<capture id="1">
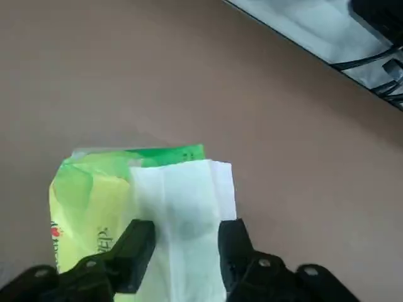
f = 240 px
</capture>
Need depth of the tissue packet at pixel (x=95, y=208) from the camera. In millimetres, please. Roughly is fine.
154 millimetres
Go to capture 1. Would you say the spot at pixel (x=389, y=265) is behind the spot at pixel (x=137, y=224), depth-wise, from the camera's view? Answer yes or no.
Yes
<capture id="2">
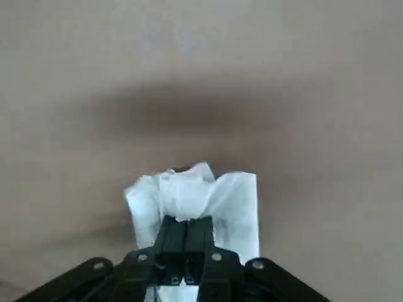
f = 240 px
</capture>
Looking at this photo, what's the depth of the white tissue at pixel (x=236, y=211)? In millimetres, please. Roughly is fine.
163 millimetres
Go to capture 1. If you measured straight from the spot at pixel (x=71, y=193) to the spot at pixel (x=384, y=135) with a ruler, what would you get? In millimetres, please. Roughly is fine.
313 millimetres
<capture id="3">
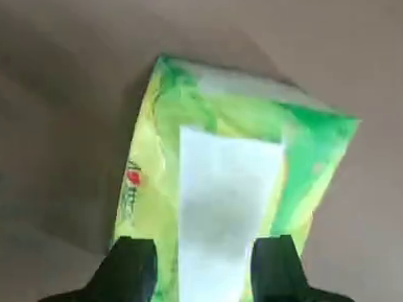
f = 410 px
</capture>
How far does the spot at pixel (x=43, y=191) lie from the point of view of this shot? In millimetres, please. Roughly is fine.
223 millimetres
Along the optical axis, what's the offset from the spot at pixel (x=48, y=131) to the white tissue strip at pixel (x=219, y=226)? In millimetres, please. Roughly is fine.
-29 millimetres
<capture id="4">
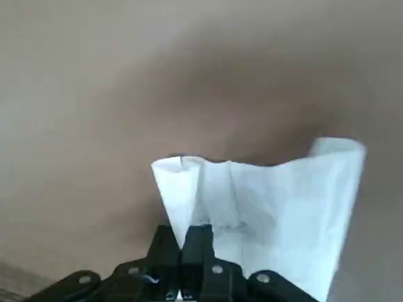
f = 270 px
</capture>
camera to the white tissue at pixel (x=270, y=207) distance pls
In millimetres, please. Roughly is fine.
147 millimetres
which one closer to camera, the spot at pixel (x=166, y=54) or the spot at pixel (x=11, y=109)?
The spot at pixel (x=166, y=54)
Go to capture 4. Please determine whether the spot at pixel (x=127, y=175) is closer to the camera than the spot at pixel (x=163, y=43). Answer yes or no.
No
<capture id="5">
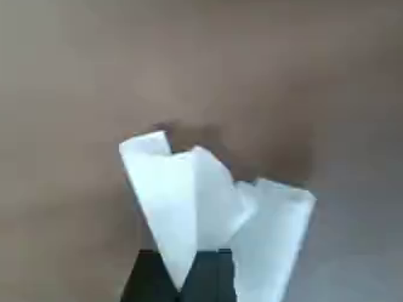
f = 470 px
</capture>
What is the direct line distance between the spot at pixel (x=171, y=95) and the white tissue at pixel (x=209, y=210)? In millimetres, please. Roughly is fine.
39 millimetres
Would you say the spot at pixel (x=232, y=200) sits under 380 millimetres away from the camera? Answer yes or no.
Yes
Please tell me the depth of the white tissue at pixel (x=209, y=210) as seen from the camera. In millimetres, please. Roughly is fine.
151 millimetres
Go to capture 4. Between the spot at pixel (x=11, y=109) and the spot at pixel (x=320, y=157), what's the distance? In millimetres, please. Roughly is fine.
174 millimetres
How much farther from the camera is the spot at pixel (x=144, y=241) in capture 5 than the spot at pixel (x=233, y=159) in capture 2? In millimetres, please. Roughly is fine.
30 millimetres
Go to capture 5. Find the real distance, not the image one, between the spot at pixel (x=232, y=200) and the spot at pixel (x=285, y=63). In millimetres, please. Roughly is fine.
48 millimetres
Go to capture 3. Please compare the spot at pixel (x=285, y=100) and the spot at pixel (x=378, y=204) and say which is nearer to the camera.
The spot at pixel (x=285, y=100)
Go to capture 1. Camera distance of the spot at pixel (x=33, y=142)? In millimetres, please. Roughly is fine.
202 millimetres
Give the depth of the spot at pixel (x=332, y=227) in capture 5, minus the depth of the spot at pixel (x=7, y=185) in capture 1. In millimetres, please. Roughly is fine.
-32 millimetres
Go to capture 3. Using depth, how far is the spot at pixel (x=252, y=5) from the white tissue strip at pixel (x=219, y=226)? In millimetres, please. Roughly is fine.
122 millimetres
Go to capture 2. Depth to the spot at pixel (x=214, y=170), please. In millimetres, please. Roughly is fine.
159 millimetres
